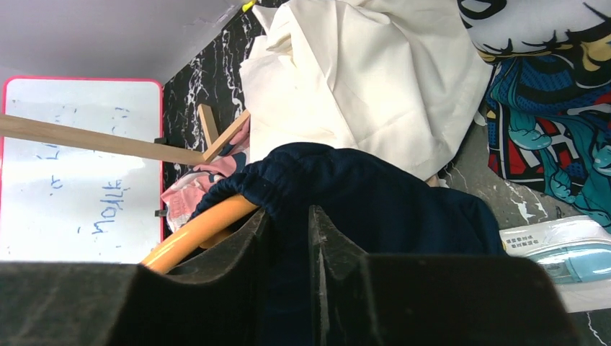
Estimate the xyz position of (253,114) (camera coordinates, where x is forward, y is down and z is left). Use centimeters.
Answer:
(43.0, -8.5, 7.3)

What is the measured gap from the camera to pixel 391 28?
29.8cm

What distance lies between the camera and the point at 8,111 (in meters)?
0.61

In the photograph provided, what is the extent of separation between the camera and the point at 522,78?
0.715 ft

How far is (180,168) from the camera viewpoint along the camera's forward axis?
0.68 metres

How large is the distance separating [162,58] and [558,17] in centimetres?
77.9

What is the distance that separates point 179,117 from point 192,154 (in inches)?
9.20

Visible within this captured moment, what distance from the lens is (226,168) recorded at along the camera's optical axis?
50.4cm

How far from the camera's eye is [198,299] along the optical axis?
0.151 feet

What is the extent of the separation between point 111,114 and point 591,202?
77.0 centimetres

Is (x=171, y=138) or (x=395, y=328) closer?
(x=395, y=328)

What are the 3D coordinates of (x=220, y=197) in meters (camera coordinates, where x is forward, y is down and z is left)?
(0.142, 0.010, 0.039)

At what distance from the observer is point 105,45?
0.67m

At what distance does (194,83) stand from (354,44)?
482 millimetres

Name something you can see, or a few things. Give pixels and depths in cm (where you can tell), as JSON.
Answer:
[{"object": "shorts", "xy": [360, 195], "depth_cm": 17.6}, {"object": "hanger", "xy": [198, 227]}]

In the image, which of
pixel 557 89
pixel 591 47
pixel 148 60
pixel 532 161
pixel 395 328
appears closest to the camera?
pixel 395 328

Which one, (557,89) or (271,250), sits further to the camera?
(557,89)

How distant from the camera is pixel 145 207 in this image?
0.65 m
